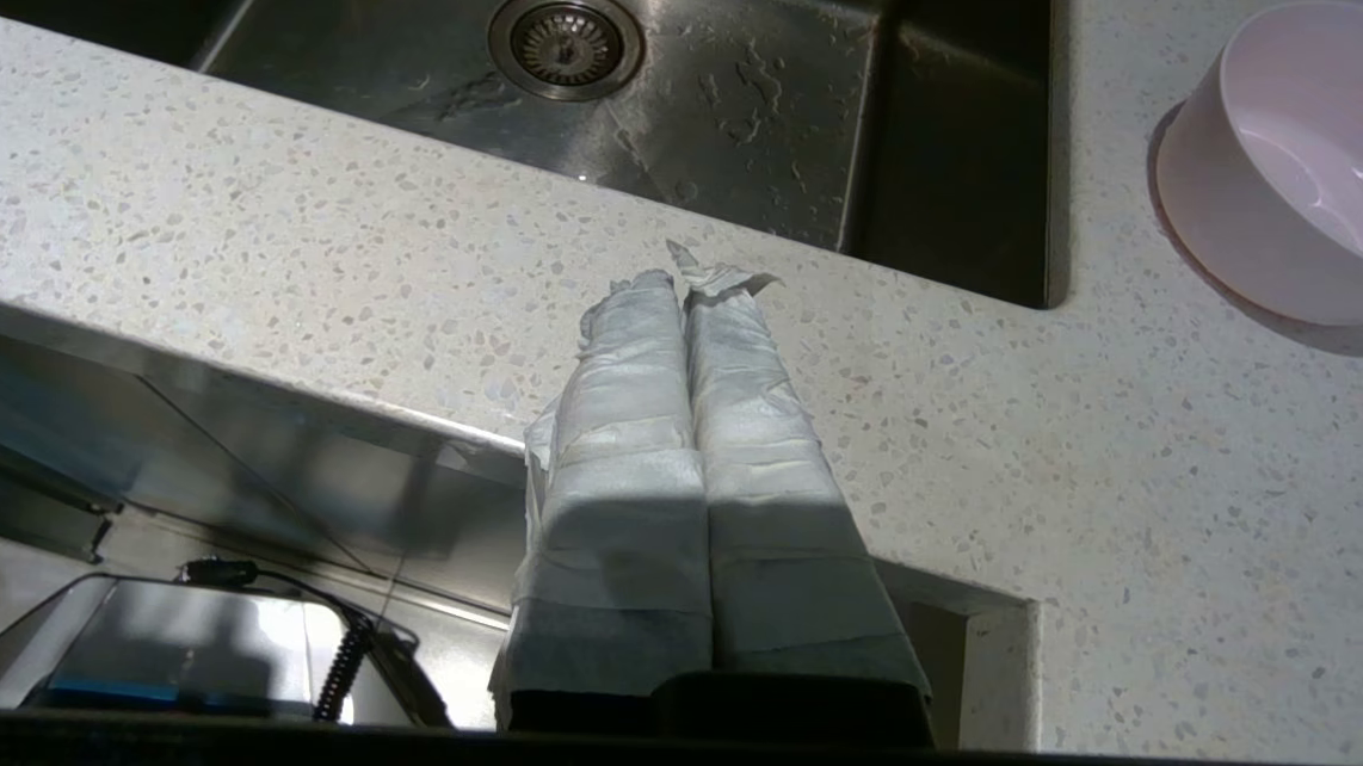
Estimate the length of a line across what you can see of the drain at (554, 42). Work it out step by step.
Physical span ≈ 11.6 cm
Endpoints: (489, 42), (641, 42)
Apparent span = 641 - 489 = 152 px
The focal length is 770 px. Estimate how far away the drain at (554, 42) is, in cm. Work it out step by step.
Distance = focal length × physical span / apparent span = 770 × 11.6 / 152 = 58.8 cm
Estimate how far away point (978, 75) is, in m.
0.406
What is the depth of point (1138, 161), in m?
0.290
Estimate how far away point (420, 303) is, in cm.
23.5
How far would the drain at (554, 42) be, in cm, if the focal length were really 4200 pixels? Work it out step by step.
Distance = focal length × physical span / apparent span = 4200 × 11.6 / 152 = 320.5 cm
